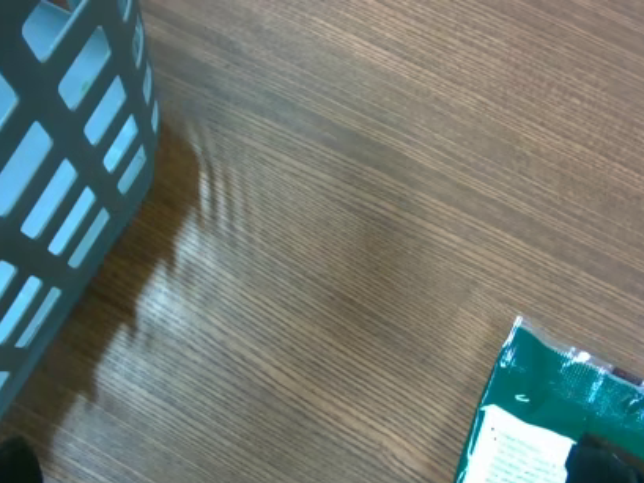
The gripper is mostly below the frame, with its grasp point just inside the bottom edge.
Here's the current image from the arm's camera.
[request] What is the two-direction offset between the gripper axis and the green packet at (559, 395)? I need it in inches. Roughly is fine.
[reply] right 5 inches, down 3 inches
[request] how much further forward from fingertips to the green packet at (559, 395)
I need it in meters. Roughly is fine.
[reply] 0.13 meters
